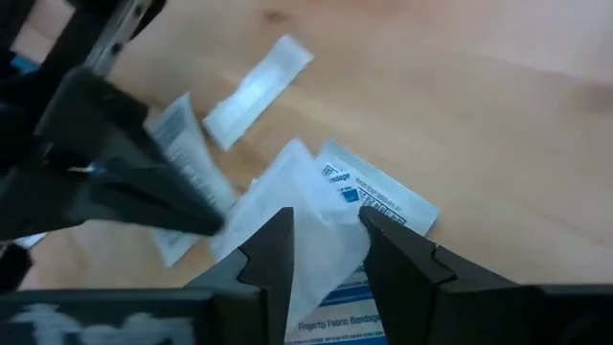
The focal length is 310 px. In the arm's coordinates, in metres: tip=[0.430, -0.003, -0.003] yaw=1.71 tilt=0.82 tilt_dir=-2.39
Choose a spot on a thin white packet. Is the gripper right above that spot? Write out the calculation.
Thin white packet: at (332, 241)
Where the gripper would land: (339, 226)
Error right in the image ≈ -0.003 m
Error up in the image ≈ -0.006 m
Image right, in the arm's axes = (cos(yaw), sin(yaw)) = (cos(1.71), sin(1.71)) = (-0.139, 0.990)
Image up, in the arm's axes = (-sin(yaw), cos(yaw)) = (-0.990, -0.139)
Move = error right · image right + error up · image up = -0.003 · (-0.139, 0.990) + (-0.006) · (-0.990, -0.139) = (0.006, -0.002) m
Goal = tip + move = (0.430, -0.003) + (0.006, -0.002) = (0.436, -0.005) m
Length of the move = √(0.006² + (-0.002)²) = 0.006 m
Lined up (within 0.02 m)? 0.006 < 0.02, so yes
